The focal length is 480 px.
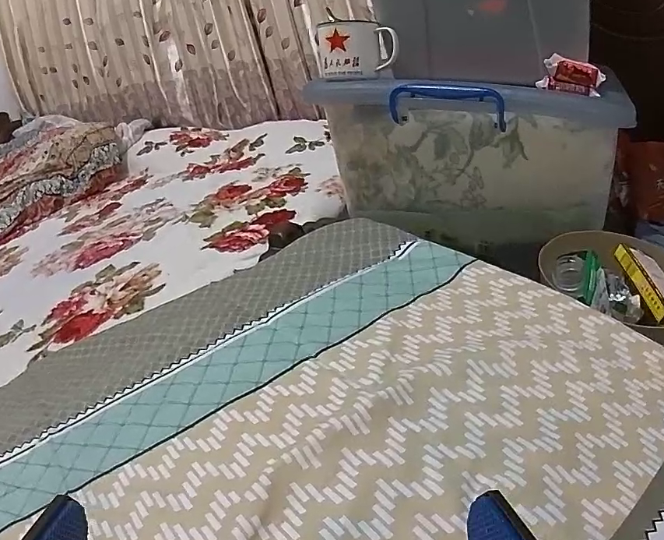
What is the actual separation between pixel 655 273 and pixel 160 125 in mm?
1705

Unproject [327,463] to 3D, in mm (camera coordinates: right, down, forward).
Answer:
(-2, 123, 288)

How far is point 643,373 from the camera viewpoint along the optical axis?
0.330m

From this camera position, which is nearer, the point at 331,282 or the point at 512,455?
the point at 512,455

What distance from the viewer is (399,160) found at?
67.2 centimetres

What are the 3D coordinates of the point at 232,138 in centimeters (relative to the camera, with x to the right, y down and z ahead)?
(-30.5, -43.0, 147.4)

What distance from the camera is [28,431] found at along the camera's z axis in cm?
35.0

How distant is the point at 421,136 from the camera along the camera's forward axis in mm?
635

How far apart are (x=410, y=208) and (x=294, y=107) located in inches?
35.53

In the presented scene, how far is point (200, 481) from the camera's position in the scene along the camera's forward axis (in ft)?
0.938

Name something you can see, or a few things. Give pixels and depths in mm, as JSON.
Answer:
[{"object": "floral quilt", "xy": [44, 284], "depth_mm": 833}, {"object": "enamel mug", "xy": [356, 51], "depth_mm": 630}, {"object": "round tan trash bin", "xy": [624, 284], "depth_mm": 478}, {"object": "small red packet", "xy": [571, 75], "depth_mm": 512}, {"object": "chevron bedspread", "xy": [332, 471], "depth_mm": 284}]

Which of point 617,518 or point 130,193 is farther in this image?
point 130,193

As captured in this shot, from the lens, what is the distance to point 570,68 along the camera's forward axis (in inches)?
19.92

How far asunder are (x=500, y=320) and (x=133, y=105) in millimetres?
1725

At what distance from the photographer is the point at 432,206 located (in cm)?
68.4

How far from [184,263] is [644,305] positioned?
2.206 ft

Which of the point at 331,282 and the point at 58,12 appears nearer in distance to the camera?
the point at 331,282

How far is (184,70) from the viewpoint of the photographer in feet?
5.150
